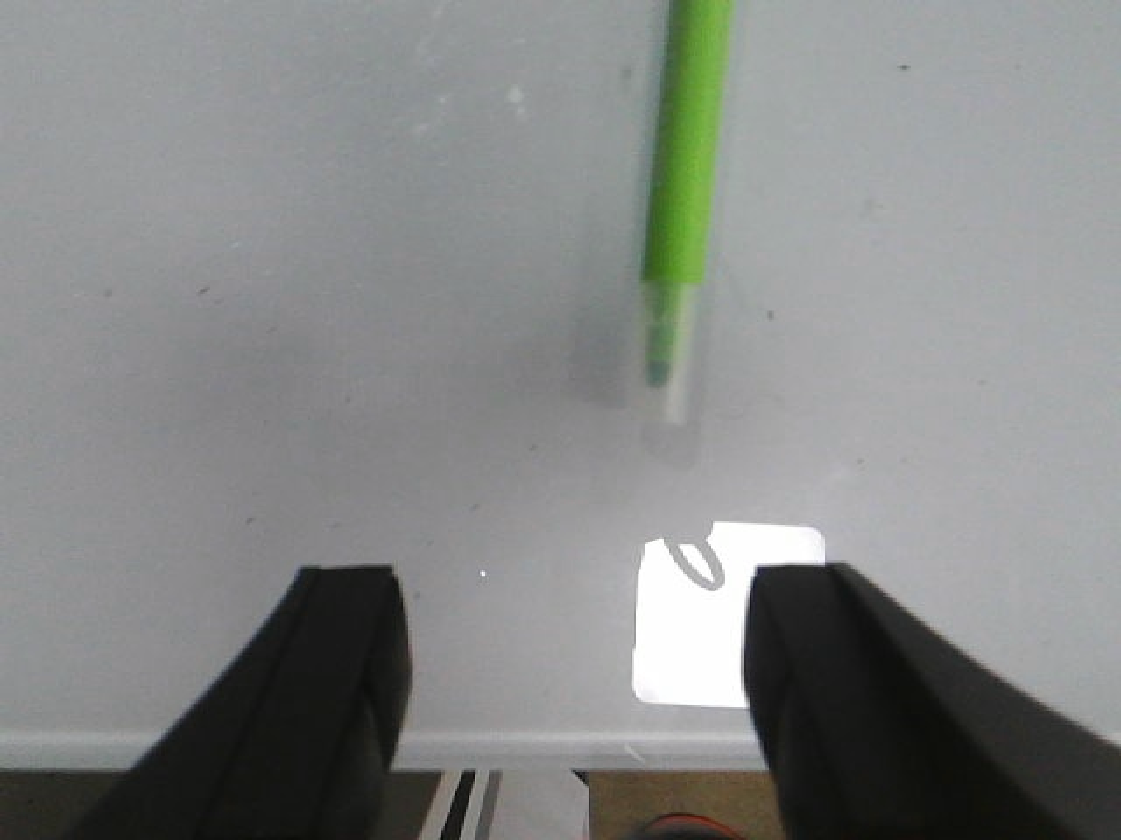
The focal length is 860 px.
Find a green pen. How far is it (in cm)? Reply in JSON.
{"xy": [694, 69], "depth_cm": 22.8}
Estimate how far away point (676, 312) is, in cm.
23.3
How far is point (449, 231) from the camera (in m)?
0.233
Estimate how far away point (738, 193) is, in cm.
23.1
